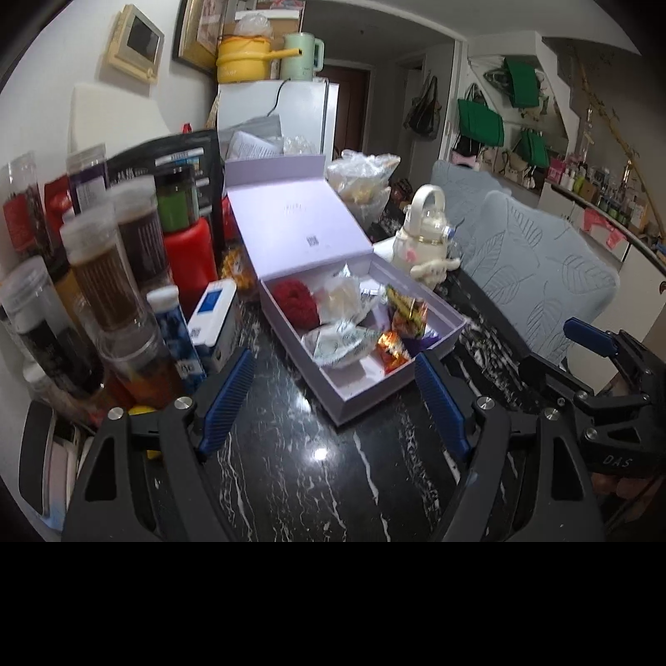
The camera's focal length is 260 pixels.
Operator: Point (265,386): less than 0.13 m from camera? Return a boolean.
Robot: false
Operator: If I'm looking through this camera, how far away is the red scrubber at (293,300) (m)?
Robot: 0.349
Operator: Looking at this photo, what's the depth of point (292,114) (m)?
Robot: 0.879
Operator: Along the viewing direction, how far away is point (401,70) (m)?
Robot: 2.250
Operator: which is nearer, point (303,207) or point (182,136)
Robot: point (182,136)
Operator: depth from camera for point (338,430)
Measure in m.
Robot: 0.250
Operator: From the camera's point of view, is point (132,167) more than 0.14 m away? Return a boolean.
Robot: true
